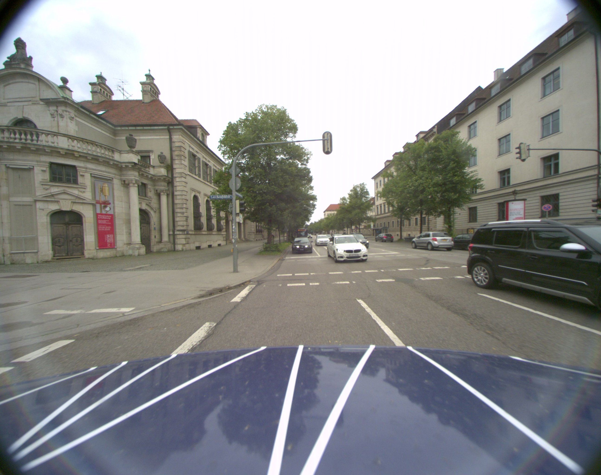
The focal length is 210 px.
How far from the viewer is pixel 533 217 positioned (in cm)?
2301

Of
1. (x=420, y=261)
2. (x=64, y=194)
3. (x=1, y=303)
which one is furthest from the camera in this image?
(x=64, y=194)

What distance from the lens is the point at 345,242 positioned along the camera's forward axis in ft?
43.4

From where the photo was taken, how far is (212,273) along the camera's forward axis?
9964mm

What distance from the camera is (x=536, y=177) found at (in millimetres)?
22603

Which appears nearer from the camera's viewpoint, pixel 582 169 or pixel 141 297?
pixel 141 297

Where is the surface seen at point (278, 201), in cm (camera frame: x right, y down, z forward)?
(-212, -350, 1914)

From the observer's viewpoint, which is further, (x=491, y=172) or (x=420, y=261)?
(x=491, y=172)

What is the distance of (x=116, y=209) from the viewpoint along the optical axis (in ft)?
52.5

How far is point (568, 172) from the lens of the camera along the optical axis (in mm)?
19838

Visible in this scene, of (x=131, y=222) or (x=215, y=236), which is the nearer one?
(x=131, y=222)

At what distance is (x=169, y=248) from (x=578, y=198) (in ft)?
126

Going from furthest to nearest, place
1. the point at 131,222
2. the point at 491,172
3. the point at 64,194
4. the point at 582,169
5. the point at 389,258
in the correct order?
the point at 491,172 > the point at 582,169 > the point at 131,222 > the point at 64,194 > the point at 389,258

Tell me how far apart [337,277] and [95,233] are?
17.3 meters

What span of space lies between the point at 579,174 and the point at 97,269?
3815cm

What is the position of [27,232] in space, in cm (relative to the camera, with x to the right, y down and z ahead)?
(-1676, -48, 1292)

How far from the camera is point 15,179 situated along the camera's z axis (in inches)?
501

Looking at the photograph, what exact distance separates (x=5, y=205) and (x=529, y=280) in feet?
78.0

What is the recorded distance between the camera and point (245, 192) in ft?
60.2

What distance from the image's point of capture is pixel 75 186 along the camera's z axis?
552 inches

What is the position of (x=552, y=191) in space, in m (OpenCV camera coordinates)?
(25.20, -4.87, 21.21)

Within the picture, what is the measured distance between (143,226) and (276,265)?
14.5 meters

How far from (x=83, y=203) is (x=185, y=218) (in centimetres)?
742
